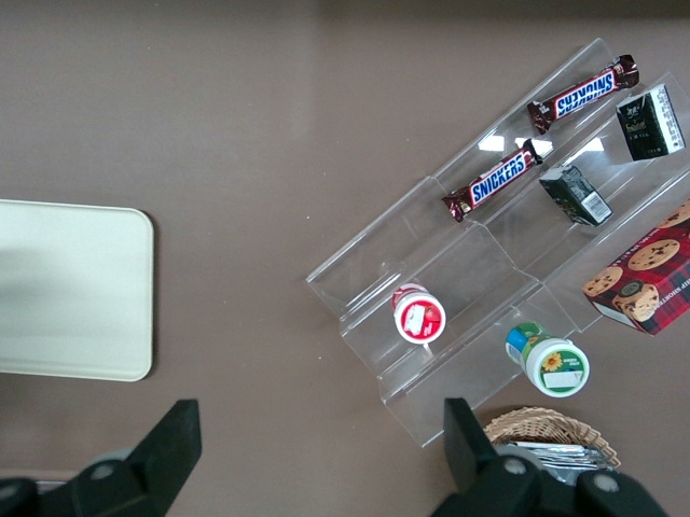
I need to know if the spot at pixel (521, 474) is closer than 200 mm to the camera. yes
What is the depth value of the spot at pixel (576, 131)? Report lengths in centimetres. 57.0 cm
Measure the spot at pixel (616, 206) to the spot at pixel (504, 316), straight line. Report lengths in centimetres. 24.7 cm
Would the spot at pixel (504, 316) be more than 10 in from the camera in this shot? yes
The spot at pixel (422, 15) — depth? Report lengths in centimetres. 56.8 cm
